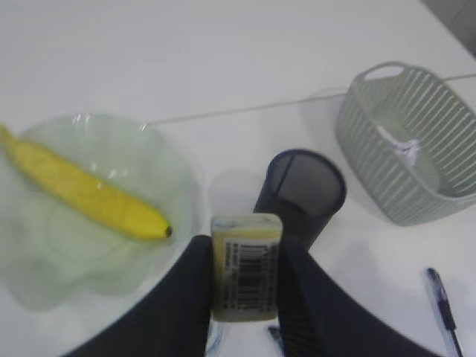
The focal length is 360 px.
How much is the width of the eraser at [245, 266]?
Somewhere near 2 cm.
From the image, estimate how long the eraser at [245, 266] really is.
around 3 cm
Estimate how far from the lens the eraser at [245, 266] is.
Somewhere near 11 cm.
